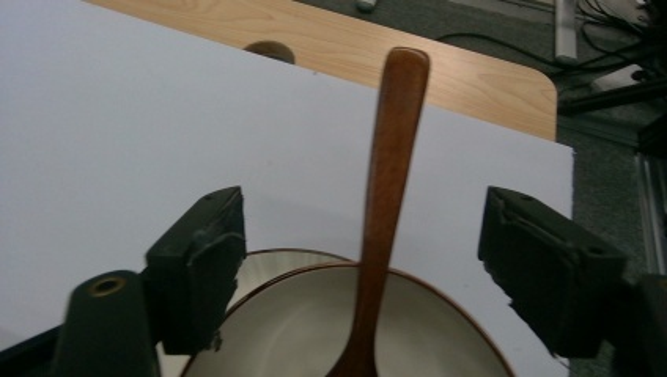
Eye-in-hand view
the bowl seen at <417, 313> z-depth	125 millimetres
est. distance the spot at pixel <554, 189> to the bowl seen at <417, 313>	162 millimetres
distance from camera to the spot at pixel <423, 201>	218 millimetres
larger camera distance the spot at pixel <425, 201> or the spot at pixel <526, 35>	The spot at pixel <526, 35>
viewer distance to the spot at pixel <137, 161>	221 millimetres
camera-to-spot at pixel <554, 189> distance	227 millimetres
